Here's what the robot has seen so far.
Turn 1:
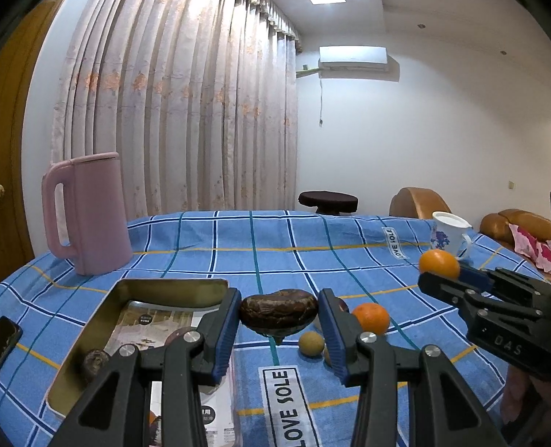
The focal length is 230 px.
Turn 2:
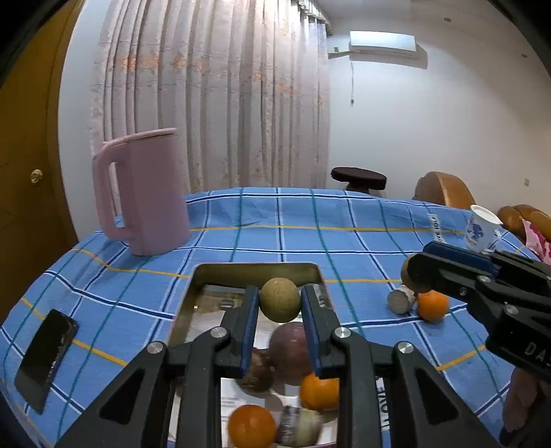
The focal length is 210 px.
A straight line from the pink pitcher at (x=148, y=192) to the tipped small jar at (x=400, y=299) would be 15.7 inches long.
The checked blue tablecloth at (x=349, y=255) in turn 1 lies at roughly 16.8 inches from the camera.
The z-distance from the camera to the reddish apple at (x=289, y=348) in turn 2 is 5.8 inches.
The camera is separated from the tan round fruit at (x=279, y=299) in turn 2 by 4.4 inches.
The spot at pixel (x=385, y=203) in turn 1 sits 95.3 inches from the camera.
